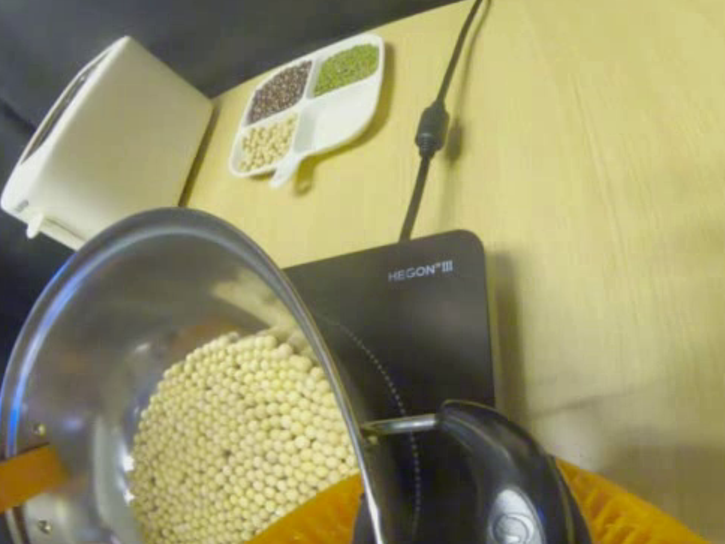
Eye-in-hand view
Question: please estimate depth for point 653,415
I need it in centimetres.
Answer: 18.8 cm

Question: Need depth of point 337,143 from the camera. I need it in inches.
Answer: 14.1 in

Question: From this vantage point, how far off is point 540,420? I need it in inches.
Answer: 8.6 in

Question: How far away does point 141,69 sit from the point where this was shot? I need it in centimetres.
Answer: 41.8 cm

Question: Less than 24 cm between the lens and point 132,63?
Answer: No

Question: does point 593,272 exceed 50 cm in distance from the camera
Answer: No

